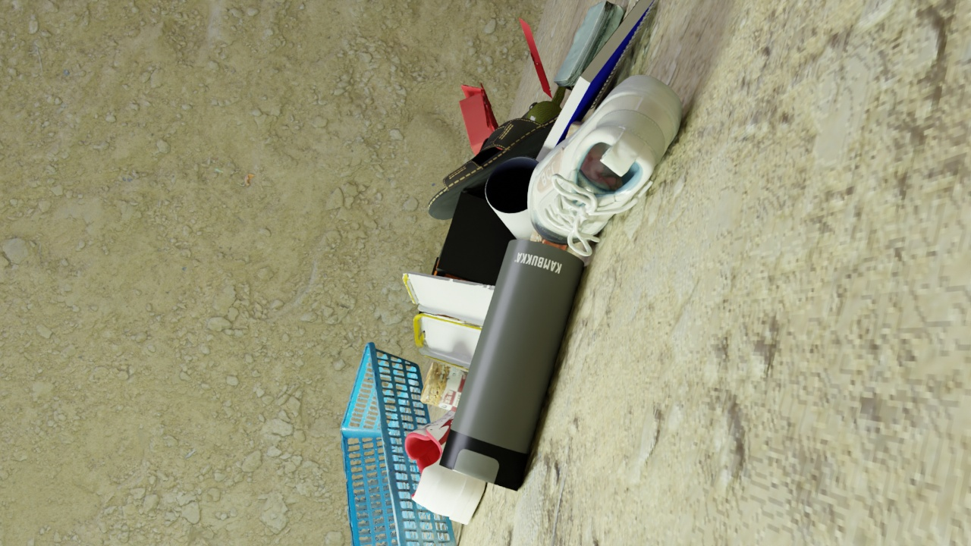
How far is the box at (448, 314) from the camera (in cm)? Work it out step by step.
Edge pixels: (402, 278), (492, 295)
Physical size across the line of sight ~ 11.9 cm
Apparent size = sqrt((492 - 402)**2 + (295 - 278)**2) = 92 px
Focal length ~ 700 px
Distance from the camera = focal length * physical size / apparent size = 700 * 11.9 / 92 = 90.5 cm
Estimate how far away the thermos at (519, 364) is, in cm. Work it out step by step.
Edge pixels: (549, 244), (478, 478)
Physical size across the line of sight ~ 24.8 cm
Apparent size = sqrt((549 - 478)**2 + (478 - 244)**2) = 245 px
Distance from the camera = focal length * physical size / apparent size = 700 * 24.8 / 245 = 70.9 cm
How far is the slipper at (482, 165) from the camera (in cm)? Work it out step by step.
Edge pixels: (427, 208), (553, 118)
Physical size across the line of sight ~ 23.3 cm
Apparent size = sqrt((553 - 427)**2 + (208 - 118)**2) = 155 px
Distance from the camera = focal length * physical size / apparent size = 700 * 23.3 / 155 = 105.2 cm
